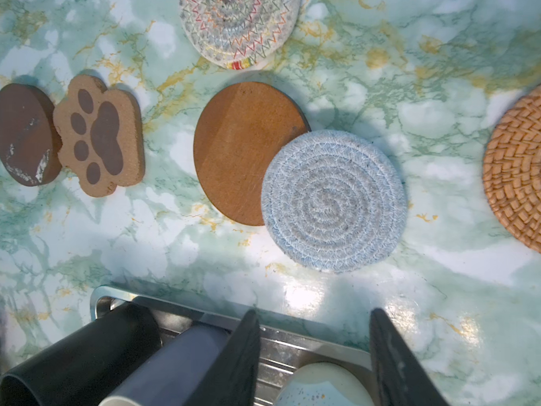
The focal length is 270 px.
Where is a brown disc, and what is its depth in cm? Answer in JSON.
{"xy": [250, 120], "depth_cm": 21.2}
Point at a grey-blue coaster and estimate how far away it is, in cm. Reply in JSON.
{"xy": [333, 198], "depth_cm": 19.8}
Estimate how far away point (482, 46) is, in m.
0.167
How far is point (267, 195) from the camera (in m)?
0.206
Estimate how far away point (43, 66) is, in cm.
29.0
